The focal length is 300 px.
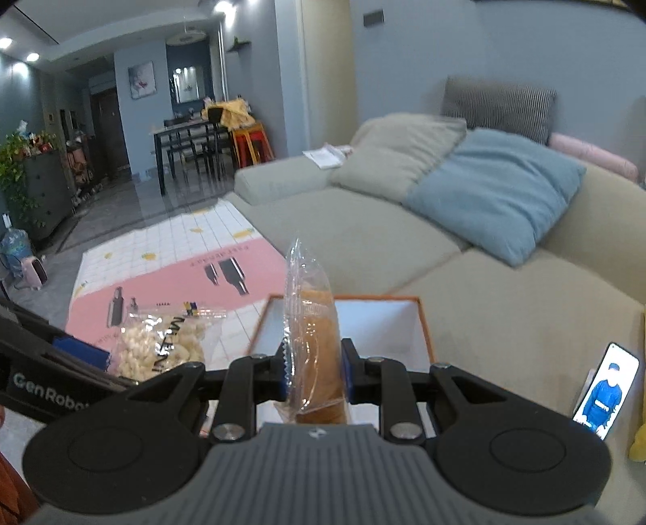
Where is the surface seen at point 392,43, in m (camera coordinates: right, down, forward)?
(0.395, -1.245, 1.258)

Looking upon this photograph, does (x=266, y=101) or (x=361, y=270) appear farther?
(x=266, y=101)

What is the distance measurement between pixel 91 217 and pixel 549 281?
159.07 inches

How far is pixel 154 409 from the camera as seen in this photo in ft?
0.20

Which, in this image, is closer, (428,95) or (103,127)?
(428,95)

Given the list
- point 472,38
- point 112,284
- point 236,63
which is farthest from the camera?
point 236,63

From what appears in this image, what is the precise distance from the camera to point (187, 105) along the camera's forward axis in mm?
4128

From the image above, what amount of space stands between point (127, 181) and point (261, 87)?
9.759 ft

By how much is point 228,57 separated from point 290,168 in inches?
132.14

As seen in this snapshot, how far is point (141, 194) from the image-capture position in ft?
10.82

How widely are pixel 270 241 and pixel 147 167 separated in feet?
15.17

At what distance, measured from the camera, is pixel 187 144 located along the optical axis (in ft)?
12.16

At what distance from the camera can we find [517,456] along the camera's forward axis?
0.140 ft

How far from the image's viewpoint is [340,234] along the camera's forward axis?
2.789 feet

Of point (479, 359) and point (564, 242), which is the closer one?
point (479, 359)

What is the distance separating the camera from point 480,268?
63.6 centimetres

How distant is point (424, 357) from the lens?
0.35 meters

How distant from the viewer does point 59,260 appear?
74.80 inches

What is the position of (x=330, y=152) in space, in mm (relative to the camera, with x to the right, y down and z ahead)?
(52, -612, 1449)

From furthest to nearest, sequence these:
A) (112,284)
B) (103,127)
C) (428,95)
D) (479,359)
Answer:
(103,127)
(428,95)
(112,284)
(479,359)

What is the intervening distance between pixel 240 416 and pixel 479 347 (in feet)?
1.63

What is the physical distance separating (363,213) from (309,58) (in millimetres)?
2227

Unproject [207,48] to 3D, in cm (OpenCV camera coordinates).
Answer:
(-185.4, -371.6, 373.5)
